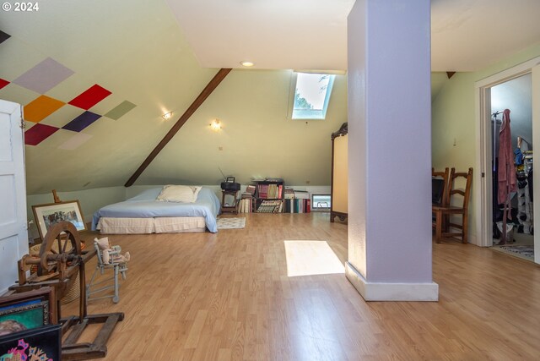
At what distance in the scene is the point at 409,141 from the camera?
225 cm

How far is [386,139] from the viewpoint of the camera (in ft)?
7.36

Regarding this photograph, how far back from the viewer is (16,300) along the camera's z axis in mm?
1288

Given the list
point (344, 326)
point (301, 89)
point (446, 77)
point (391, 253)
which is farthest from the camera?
point (301, 89)

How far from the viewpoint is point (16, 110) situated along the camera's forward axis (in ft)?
7.23

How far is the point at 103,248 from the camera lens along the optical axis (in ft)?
7.12

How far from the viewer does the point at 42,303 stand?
1352mm

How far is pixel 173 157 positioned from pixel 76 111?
337 cm

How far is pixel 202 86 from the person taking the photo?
503cm

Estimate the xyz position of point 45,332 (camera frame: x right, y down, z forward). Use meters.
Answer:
(-0.88, 0.60, 1.20)

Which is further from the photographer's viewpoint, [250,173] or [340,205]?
[250,173]

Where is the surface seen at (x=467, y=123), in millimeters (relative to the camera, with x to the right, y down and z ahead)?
(2638, -757, 4098)

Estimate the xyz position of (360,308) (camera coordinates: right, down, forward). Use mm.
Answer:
(624, 877, 2105)

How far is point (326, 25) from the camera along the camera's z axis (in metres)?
2.70

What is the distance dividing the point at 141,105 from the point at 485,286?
4286mm

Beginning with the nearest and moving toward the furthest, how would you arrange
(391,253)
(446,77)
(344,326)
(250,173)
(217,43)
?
(344,326), (391,253), (217,43), (446,77), (250,173)

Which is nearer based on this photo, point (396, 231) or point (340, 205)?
point (396, 231)

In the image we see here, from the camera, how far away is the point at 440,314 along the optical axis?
79.0 inches

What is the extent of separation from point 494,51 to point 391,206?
2.41m

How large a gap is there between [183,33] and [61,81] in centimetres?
121

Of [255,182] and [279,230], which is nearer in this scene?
[279,230]

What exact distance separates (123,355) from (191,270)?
1.40m

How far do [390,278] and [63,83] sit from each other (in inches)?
123
